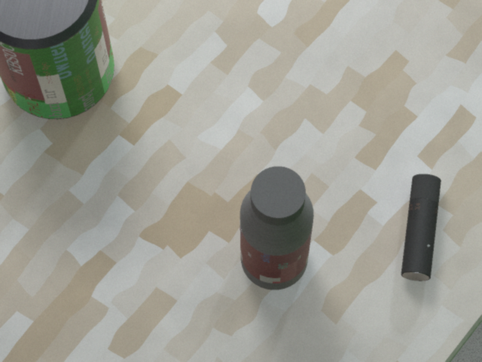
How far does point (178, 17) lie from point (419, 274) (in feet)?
0.78

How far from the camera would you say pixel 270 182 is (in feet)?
2.41

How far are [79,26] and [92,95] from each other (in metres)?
0.09

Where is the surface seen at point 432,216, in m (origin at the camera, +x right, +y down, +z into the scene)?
(0.119, 0.022, 0.836)

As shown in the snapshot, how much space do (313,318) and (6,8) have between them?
0.860 feet

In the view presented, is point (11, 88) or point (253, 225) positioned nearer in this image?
point (253, 225)

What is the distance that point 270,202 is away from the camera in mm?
732

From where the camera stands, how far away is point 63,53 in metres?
0.79

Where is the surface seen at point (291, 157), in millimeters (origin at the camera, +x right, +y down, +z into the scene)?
(33, -15, 868)

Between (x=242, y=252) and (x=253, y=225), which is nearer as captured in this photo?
(x=253, y=225)

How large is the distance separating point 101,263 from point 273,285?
0.358 feet

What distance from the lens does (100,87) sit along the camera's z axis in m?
0.87

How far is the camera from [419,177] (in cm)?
84.5

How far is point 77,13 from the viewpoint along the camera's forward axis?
782mm

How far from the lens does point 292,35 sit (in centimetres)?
89.9

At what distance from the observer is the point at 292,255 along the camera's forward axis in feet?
2.55

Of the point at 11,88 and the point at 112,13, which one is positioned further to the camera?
the point at 112,13
